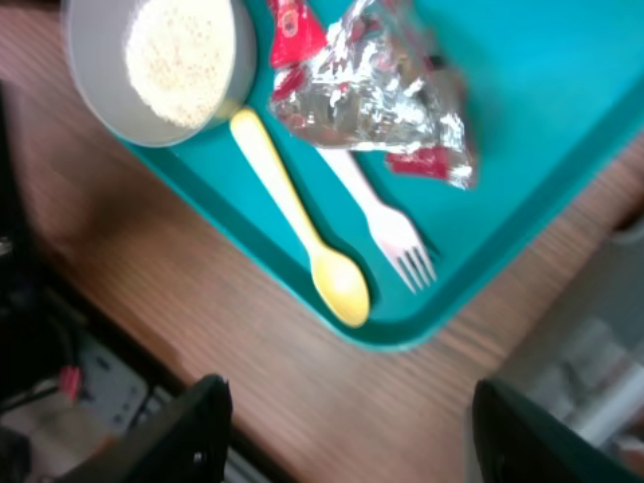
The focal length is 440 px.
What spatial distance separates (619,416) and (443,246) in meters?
0.13

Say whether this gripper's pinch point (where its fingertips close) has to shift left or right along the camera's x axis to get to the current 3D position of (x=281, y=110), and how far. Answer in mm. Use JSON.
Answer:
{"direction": "left", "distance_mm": 30}

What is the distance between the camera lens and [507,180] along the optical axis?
0.25 meters

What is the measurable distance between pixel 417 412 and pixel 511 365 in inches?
3.10

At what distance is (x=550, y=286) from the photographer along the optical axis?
253 millimetres

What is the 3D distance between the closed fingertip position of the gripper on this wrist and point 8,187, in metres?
0.15

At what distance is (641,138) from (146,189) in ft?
1.09

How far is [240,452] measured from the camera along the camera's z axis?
0.37m

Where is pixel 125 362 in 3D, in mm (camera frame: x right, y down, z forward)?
(-158, 98, 361)

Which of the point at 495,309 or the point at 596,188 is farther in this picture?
the point at 495,309

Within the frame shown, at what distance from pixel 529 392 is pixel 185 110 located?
27.1 cm

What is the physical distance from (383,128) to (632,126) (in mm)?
126

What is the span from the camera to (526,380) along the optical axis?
0.762ft

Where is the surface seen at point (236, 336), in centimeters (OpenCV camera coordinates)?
(-6.6, 7.4, 34.5)

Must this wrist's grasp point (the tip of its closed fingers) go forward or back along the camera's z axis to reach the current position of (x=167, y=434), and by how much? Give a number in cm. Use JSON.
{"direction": "back", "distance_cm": 2.7}

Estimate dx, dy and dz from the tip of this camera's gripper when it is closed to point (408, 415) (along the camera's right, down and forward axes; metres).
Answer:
(0.056, 0.089, 0.211)

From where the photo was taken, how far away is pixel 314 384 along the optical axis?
1.078 ft

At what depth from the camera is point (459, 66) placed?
0.24 metres

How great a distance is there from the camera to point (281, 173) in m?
0.29

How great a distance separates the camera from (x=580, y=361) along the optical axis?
0.631 feet

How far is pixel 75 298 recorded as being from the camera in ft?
1.31

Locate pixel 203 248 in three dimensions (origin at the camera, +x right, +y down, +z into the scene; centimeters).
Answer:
(-9.0, 0.5, 33.8)

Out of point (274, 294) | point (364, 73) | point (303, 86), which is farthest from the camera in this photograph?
point (274, 294)

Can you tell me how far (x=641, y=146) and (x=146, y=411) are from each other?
39.8 cm

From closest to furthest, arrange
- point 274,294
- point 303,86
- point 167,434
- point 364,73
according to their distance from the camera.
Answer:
1. point 167,434
2. point 364,73
3. point 303,86
4. point 274,294

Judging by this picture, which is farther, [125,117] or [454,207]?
[125,117]

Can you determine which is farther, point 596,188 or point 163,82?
point 163,82
